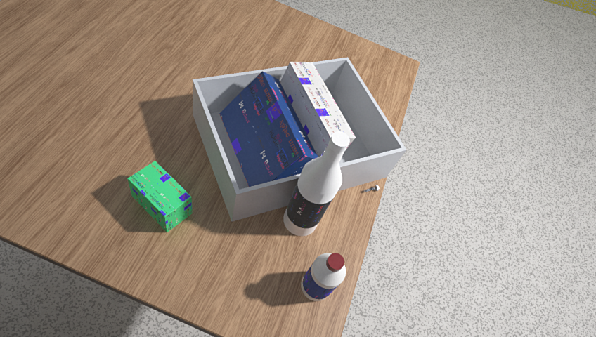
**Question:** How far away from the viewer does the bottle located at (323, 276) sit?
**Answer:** about 713 mm

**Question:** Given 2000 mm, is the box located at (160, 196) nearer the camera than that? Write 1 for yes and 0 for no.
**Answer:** 1

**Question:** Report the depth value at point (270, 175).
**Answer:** about 832 mm

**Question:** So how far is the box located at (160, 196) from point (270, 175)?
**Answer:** about 219 mm

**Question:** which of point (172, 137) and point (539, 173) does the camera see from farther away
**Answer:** point (539, 173)

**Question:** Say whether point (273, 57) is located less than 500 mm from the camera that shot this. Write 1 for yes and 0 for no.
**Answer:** 0

